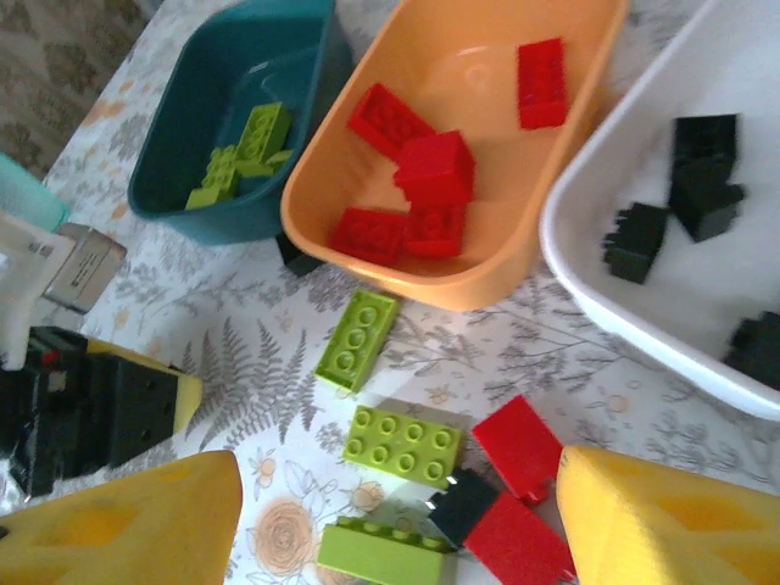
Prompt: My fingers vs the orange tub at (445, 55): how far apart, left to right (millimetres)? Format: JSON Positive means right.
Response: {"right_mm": 44}

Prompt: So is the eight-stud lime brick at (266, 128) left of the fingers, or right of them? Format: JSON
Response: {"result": "left"}

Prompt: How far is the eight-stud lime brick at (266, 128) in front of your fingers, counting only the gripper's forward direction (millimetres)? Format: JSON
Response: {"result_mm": 369}

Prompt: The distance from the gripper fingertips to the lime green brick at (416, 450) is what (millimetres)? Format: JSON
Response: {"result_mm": 168}

